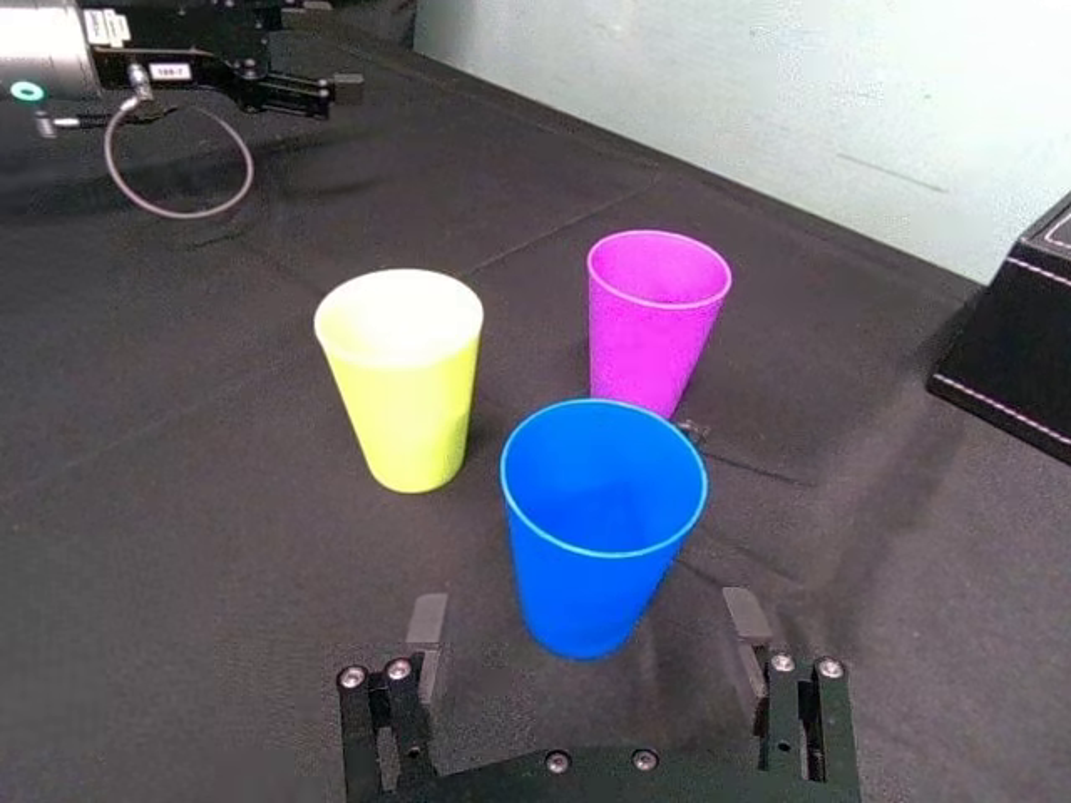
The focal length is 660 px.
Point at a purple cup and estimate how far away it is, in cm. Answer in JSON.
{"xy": [660, 285], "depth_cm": 33.0}
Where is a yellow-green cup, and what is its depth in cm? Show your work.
Pixel: (395, 330)
Opposite edges: (379, 272), (458, 469)
Span in pixels = sqrt((458 - 379)^2 + (469 - 272)^2) = 212 px
Physical span: about 9.1 cm
Depth = focal length * physical span / span in pixels = 660 * 9.1 / 212 = 28.3 cm
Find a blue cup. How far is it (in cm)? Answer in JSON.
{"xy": [604, 480], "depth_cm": 24.7}
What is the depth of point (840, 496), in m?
0.309
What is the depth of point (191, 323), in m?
0.372
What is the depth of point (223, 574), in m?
0.259
